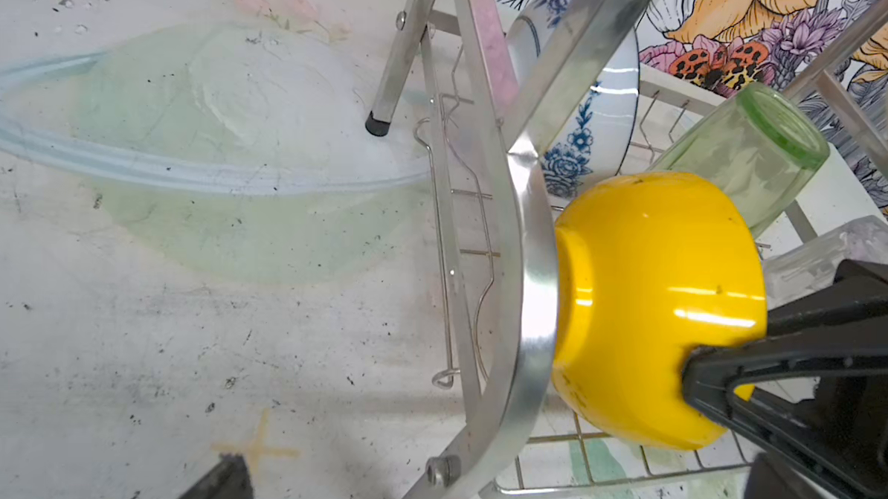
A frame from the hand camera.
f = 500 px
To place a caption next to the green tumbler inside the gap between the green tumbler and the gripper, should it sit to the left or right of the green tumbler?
Left
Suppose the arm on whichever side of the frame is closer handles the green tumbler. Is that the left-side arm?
No
